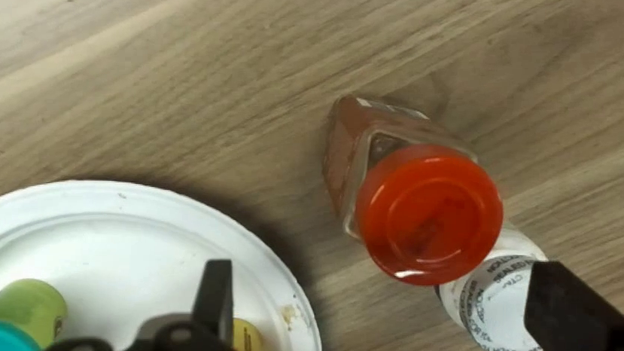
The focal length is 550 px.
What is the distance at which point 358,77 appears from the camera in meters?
0.27

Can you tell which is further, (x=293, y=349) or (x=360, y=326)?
(x=360, y=326)

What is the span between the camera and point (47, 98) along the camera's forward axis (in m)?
0.26

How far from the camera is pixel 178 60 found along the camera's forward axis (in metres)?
0.26

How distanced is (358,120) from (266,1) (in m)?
0.08

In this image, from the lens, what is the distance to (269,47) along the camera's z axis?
0.26m

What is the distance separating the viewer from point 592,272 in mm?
308

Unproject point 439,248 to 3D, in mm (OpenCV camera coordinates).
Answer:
(40, 23, 175)

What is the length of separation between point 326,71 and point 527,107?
0.326 feet

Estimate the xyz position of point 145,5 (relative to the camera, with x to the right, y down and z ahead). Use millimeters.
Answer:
(-74, -76, 246)

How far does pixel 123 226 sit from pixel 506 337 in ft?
0.60

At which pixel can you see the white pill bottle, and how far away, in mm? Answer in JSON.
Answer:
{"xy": [503, 309], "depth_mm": 212}

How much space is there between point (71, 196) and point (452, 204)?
17.0cm

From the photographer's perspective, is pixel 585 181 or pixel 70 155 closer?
pixel 70 155

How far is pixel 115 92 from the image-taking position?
256 millimetres

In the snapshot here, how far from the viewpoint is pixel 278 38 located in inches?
10.07

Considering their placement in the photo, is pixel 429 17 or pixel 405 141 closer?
pixel 405 141

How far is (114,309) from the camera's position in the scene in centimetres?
28.9
